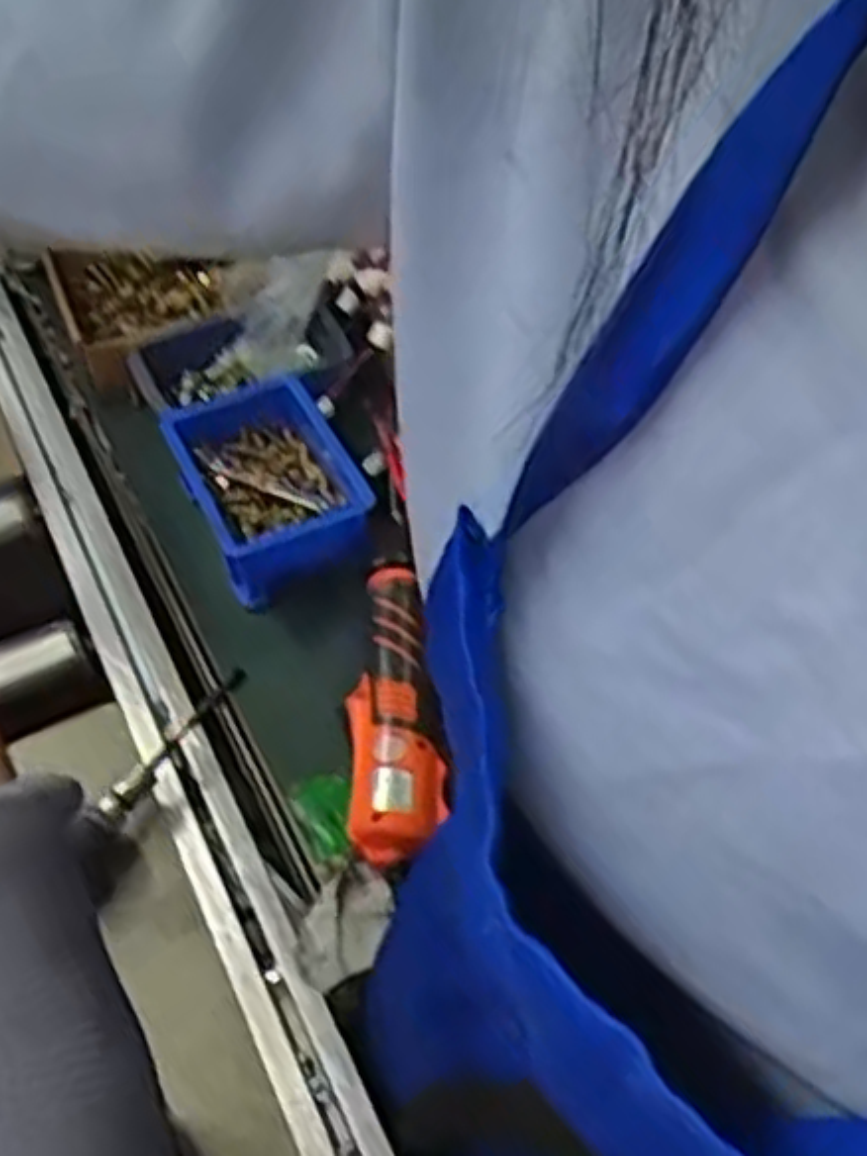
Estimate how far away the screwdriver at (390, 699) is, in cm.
66.6
